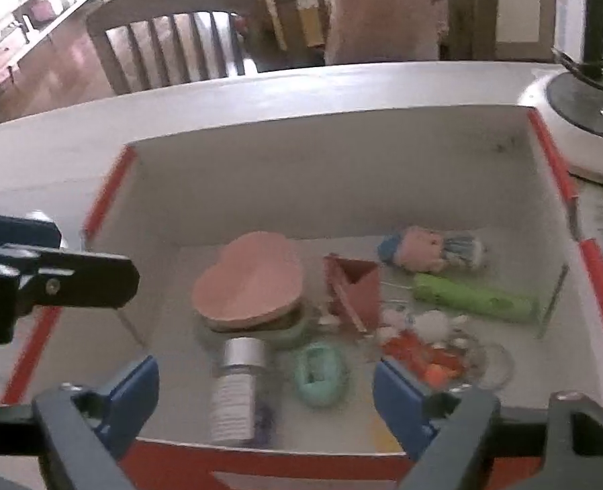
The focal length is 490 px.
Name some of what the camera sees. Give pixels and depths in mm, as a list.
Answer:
- pink heart-shaped tin (249, 284): 304 mm
- silver-capped bottle (237, 388): 253 mm
- green tube (474, 298): 293 mm
- red binder clip (356, 291): 281 mm
- teal case (319, 373): 275 mm

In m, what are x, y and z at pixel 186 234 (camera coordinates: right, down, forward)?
(-0.088, -0.008, 0.379)

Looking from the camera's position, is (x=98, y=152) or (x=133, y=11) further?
(x=133, y=11)

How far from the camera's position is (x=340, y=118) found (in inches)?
11.84

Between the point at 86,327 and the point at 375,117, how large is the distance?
21.0cm

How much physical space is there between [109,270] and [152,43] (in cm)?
102.2

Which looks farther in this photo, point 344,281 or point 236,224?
point 236,224

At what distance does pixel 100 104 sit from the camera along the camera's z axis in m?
0.613

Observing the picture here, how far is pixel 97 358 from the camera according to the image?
0.869 feet

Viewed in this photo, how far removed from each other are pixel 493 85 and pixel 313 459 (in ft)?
1.471

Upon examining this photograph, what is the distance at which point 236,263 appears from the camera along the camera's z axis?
0.317 metres

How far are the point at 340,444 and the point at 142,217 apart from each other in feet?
0.650

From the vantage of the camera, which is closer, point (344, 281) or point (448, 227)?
point (344, 281)

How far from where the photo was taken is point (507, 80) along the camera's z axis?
1.598ft

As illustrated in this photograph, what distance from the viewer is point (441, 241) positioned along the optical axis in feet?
1.030

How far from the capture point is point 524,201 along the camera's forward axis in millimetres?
310

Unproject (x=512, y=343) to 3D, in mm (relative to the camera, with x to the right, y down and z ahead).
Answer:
(129, 59, 283)

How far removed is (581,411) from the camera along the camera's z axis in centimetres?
7.7
